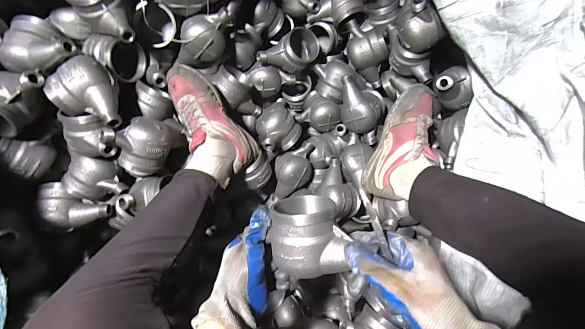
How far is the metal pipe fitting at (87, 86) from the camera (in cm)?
48.0
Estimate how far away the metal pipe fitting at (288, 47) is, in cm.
66.9
